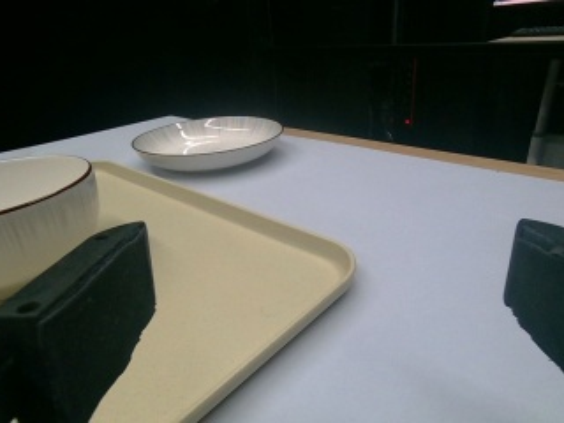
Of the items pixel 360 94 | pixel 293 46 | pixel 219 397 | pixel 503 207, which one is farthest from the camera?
pixel 360 94

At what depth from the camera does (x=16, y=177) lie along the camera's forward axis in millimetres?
280

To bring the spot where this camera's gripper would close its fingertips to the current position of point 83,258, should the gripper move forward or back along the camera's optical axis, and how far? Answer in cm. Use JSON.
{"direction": "back", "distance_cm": 4.0}

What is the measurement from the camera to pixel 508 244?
0.840 feet

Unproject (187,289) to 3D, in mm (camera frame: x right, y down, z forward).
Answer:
(-56, 47, 232)

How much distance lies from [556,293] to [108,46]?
1.146m

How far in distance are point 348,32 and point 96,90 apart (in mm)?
986

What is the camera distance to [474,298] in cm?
20.9

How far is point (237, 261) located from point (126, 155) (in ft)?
1.077

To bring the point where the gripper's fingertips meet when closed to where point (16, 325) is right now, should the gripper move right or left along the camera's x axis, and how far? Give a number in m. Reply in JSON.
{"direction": "left", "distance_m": 0.051}

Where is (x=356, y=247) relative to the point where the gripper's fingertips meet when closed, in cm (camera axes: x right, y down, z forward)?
(4.0, 1.9, 15.4)

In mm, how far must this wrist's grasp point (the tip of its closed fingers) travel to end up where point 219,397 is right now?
89

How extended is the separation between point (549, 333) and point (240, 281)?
0.591 feet

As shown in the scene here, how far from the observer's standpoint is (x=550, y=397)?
15.0 centimetres

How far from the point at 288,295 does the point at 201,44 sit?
1202 millimetres

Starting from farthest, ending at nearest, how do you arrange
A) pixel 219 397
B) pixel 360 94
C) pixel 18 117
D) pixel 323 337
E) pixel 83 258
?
pixel 360 94, pixel 18 117, pixel 323 337, pixel 219 397, pixel 83 258

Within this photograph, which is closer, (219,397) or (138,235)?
(138,235)

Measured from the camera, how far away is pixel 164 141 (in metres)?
0.499

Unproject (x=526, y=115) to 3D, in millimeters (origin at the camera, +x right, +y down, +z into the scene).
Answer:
(974, -384, 1484)

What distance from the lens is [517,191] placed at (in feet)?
1.087

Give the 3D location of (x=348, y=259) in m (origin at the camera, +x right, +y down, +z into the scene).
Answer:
(0.040, 0.029, 0.229)

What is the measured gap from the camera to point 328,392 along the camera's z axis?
0.533 feet

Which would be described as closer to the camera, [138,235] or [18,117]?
[138,235]

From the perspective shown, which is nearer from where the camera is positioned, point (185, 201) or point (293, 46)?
point (185, 201)

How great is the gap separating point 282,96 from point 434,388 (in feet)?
5.031

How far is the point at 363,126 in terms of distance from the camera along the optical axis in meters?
1.770

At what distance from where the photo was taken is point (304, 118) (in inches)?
65.26
